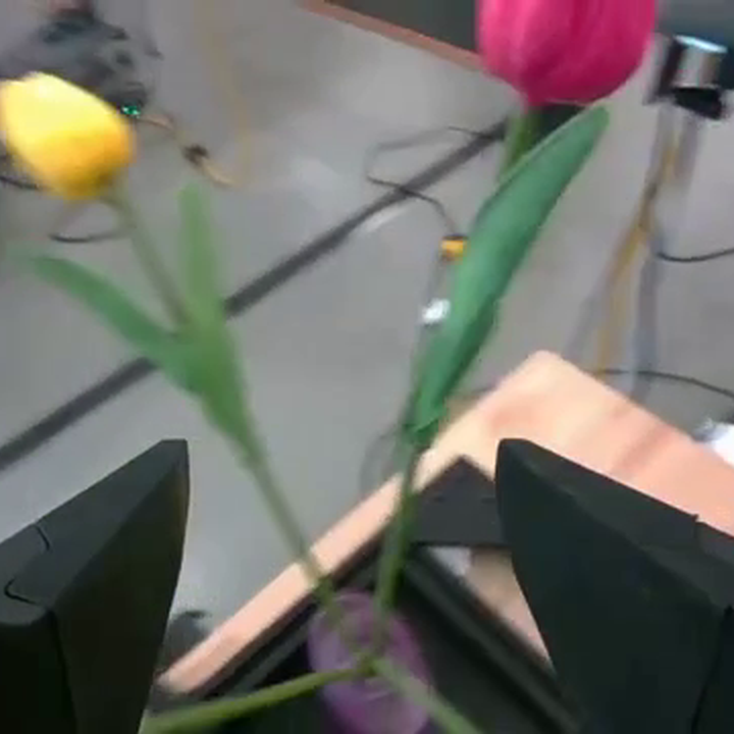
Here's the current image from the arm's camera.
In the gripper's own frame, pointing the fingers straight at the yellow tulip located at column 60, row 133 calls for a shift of 8.6 centimetres to the left and 5.0 centimetres up.
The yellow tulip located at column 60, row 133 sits 16.0 centimetres from the gripper's fingertips.
